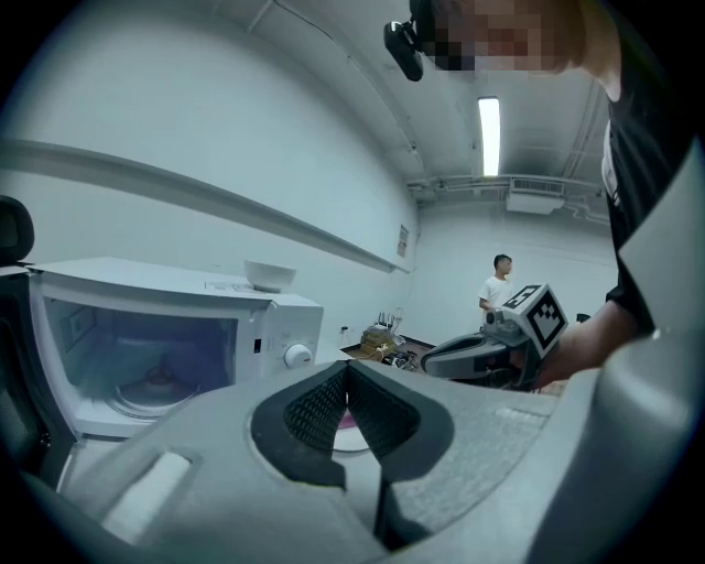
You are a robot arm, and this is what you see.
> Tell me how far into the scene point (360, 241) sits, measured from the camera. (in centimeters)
198.4 cm
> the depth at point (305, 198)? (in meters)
1.327 m
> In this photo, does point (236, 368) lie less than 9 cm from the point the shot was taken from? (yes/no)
no
